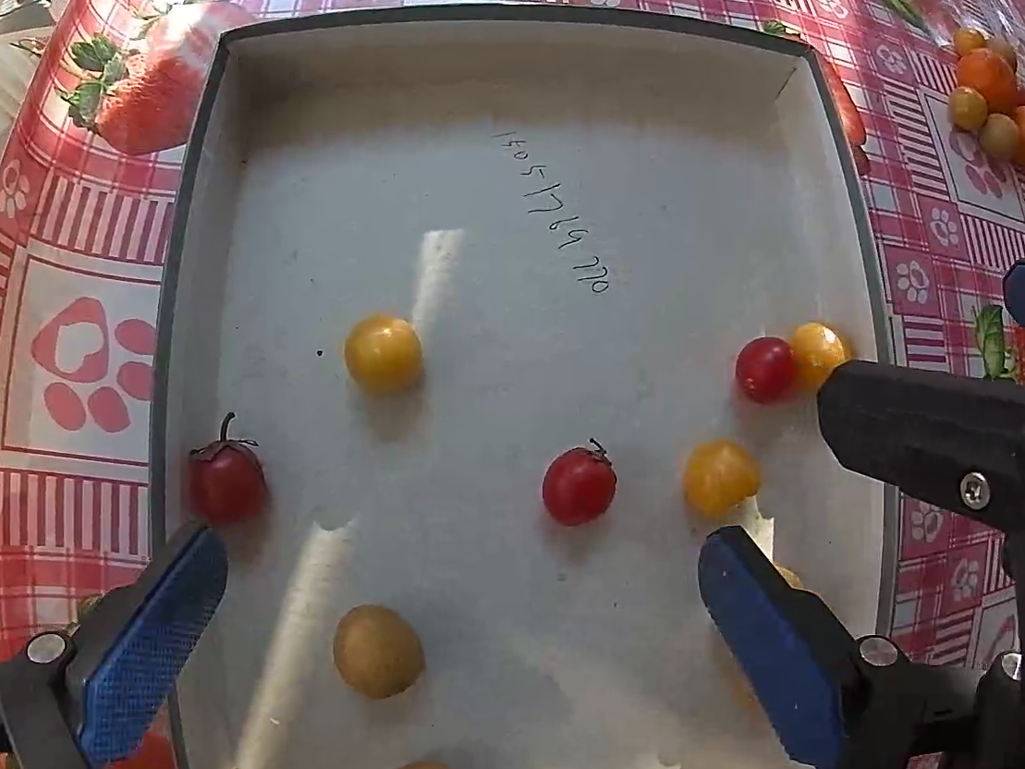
How wide is the cherry tomato located at (579, 484) where the fingers would close on it? -> about 2.1 centimeters
If I'm looking through this camera, how far away is the tray located at (353, 172)? -> about 18.3 centimeters
